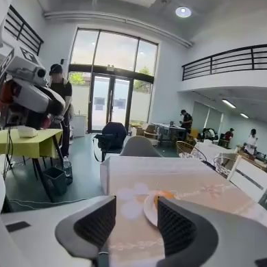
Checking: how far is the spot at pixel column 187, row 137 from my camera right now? 4.91 meters
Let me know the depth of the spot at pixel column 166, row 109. 4.62 meters
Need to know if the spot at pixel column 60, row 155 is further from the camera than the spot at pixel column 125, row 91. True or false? False
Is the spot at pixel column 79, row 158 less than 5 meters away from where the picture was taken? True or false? True
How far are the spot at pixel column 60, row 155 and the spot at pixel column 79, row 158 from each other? 0.83 meters
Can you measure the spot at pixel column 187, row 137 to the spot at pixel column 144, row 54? 4.42 meters
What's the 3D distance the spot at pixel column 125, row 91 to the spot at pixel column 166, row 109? 1.97 meters
